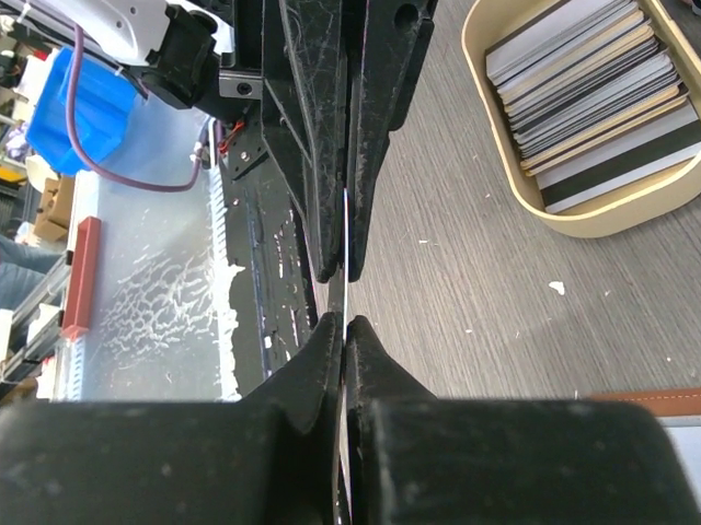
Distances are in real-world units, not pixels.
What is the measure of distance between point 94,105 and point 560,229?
32.38 inches

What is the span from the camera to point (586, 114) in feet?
0.875

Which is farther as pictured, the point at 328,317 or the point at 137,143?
the point at 137,143

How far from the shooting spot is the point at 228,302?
0.496m

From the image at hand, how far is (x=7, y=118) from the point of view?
4.172 metres

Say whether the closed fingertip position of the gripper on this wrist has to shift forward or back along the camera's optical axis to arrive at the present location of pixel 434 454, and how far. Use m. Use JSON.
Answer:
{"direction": "back", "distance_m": 0.118}

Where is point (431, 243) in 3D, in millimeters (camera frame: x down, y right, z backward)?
(-14, 59, -351)

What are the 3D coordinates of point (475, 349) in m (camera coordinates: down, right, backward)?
(0.056, 0.081, -0.305)

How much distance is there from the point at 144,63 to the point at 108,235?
0.399 m

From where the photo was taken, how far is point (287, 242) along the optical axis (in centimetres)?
46.3

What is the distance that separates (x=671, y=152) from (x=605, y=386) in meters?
0.128

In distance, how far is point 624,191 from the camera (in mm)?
260

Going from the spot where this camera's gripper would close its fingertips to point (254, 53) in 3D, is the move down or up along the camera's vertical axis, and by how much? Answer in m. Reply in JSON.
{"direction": "up", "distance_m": 0.104}

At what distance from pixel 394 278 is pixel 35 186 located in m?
3.967

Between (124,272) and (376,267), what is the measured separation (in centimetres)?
47.2

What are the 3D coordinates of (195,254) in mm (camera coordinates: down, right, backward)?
(-10, -186, -569)

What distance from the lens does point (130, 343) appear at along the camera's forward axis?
2.031 ft

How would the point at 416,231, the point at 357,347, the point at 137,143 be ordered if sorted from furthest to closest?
the point at 137,143 → the point at 416,231 → the point at 357,347

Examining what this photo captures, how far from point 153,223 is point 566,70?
567mm

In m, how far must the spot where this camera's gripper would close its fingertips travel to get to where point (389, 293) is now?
0.218

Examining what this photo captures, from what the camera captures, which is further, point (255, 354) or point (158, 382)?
point (158, 382)

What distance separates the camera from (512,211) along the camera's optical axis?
1.030 feet

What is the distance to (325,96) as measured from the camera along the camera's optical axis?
5.52 inches

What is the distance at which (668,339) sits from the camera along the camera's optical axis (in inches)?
9.31

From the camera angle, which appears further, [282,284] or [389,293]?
[282,284]

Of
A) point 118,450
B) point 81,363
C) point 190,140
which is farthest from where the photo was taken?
point 81,363

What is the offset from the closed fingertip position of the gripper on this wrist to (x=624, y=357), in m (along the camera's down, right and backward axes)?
(0.030, 0.147, -0.099)
